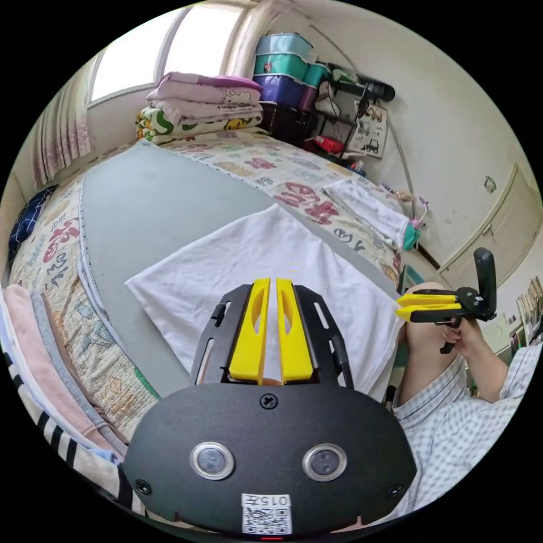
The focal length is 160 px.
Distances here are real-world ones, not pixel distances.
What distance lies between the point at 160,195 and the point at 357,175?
139.9cm

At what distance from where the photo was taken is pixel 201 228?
1.167ft

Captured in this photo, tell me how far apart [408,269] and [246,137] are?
1760 mm

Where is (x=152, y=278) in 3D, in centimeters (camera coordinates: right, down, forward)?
(-21.4, 0.2, 23.5)

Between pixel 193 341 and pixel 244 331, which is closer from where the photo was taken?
pixel 244 331

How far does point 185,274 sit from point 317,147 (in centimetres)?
241.1

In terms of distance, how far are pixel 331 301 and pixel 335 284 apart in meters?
0.045

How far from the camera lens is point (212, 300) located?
0.254 meters

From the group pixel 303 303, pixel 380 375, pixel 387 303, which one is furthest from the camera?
pixel 387 303

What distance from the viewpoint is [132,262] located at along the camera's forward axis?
0.265 m

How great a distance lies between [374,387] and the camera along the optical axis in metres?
0.242

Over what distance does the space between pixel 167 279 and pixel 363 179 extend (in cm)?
147.9

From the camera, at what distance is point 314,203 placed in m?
0.583

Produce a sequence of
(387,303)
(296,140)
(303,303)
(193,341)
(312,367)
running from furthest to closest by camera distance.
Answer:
(296,140)
(387,303)
(193,341)
(303,303)
(312,367)

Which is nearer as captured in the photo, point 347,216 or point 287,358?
point 287,358

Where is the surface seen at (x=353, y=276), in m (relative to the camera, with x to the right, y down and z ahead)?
(0.189, -0.002, 0.347)

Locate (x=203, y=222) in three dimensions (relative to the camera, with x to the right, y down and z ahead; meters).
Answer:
(-0.178, -0.141, 0.370)

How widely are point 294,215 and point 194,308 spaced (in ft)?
1.205

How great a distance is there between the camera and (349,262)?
0.392m

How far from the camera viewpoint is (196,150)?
0.724 metres

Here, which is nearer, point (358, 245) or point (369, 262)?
point (369, 262)

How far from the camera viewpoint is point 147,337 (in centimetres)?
21.4

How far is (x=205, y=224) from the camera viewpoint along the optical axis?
366 mm
